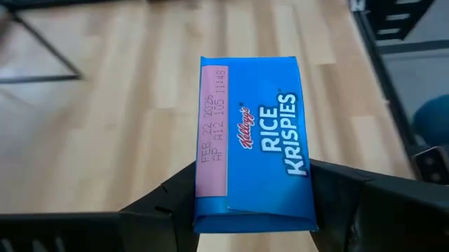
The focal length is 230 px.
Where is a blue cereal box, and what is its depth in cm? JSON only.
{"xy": [255, 198], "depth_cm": 7.3}
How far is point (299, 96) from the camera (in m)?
0.092
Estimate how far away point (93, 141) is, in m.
0.360
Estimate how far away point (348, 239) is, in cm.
6.2
